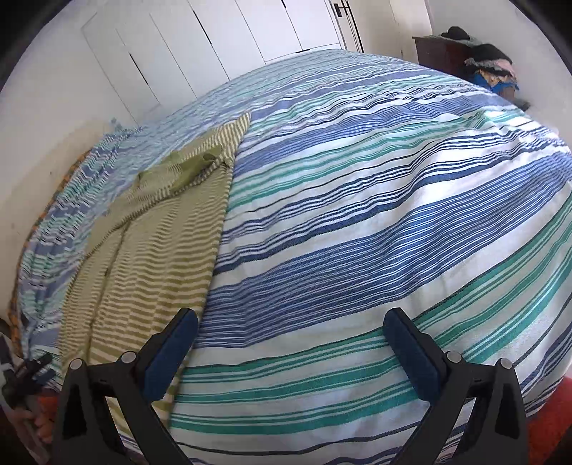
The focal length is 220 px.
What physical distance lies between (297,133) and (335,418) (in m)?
0.32

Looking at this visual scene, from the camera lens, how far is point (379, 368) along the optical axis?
9.1 centimetres

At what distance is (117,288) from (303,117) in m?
0.37

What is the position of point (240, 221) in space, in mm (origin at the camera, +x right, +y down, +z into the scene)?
(-46, -23, 206)

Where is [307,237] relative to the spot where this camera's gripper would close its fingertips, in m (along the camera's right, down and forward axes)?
(0.014, -0.043, 0.037)

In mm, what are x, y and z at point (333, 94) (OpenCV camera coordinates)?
(89, -294, 347)

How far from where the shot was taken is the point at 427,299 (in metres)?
0.10

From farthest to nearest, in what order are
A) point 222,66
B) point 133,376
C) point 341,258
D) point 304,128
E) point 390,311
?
point 222,66 → point 304,128 → point 341,258 → point 390,311 → point 133,376

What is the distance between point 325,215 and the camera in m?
0.17

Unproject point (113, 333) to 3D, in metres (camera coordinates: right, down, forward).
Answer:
(-0.193, 0.097, 0.171)

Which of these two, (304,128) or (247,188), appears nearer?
(247,188)

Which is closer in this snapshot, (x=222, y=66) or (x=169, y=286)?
(x=169, y=286)

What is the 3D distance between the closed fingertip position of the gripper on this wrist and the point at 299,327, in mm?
14

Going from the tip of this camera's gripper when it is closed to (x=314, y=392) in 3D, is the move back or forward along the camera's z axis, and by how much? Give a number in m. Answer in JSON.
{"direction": "back", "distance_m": 0.034}

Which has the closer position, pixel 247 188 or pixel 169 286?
pixel 169 286

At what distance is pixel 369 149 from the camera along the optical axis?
0.680 feet

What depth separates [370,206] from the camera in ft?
0.53

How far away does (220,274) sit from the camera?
17.5 cm

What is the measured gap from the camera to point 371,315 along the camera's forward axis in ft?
0.37

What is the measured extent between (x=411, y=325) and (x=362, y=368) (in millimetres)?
35

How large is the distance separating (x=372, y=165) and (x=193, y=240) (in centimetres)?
19.2

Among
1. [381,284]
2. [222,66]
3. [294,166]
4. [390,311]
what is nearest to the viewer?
[390,311]

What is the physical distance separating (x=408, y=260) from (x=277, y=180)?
156 millimetres

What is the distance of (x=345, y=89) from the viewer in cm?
35.2

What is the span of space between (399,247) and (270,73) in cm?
106.5

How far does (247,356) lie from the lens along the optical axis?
0.12 metres

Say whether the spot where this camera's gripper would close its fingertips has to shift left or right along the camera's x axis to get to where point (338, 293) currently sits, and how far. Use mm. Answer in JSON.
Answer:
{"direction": "right", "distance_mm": 30}
